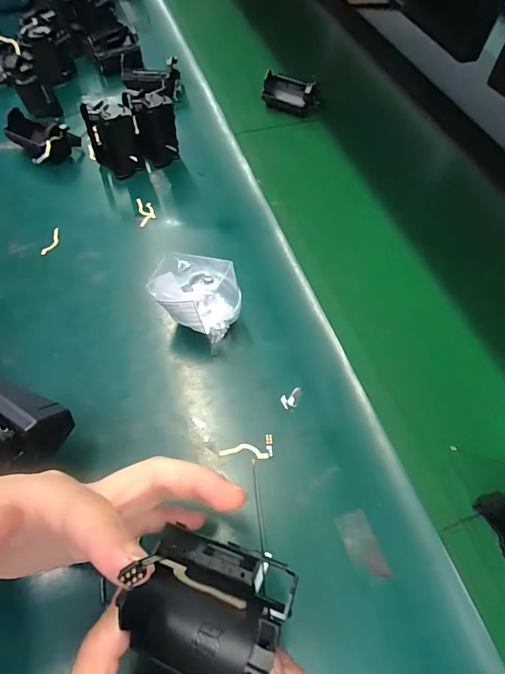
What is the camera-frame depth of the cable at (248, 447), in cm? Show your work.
Edge pixels: (219, 455), (272, 437)
True size across the line of sight ~ 4.3 cm
Size in the image = sqrt((272 - 219)**2 + (455 - 437)**2) = 56 px
Focal length ~ 380 px
Depth = focal length * true size / size in the image = 380 * 4.3 / 56 = 29.2 cm
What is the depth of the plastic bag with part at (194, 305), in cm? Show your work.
Edge pixels: (159, 263), (240, 314)
True size across the line of sight ~ 8.2 cm
Size in the image = sqrt((240 - 159)**2 + (314 - 263)**2) = 96 px
Depth = focal length * true size / size in the image = 380 * 8.2 / 96 = 32.5 cm
